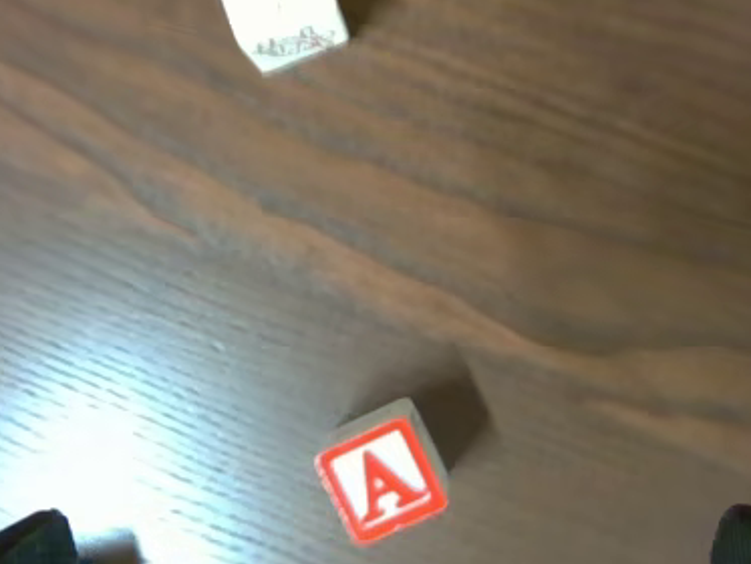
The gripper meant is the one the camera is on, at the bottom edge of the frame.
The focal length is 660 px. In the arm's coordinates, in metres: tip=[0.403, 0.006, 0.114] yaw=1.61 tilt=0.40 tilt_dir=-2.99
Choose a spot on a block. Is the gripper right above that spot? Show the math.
Block: pixel (383, 474)
Spot straight below the gripper: (402, 431)
Gap right in the picture ≈ -0.005 m
Gap up in the picture ≈ -0.012 m
Picture right, in the arm's axes = (cos(yaw), sin(yaw)) = (cos(1.61), sin(1.61)) = (-0.039, 0.999)
Picture up, in the arm's axes = (-sin(yaw), cos(yaw)) = (-0.999, -0.039)
Move = gap right · picture right + gap up · picture up = -0.005 · (-0.039, 0.999) + (-0.012) · (-0.999, -0.039) = (0.012, -0.005) m
Goal = tip + move = (0.403, 0.006) + (0.012, -0.005) = (0.415, 0.001) m
Length of the move = √(0.012² + (-0.005)²) = 0.013 m
Lined up (within 0.02 m)? 0.013 < 0.02, so yes
